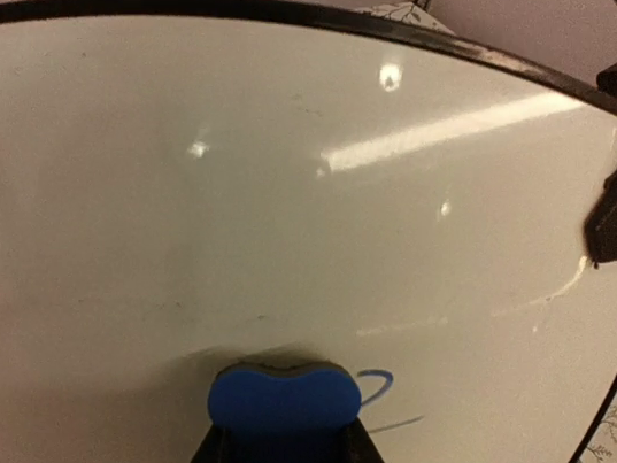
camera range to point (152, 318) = 0.09 metres
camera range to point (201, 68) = 0.08 metres
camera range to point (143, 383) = 0.09 metres
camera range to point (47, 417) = 0.09 metres
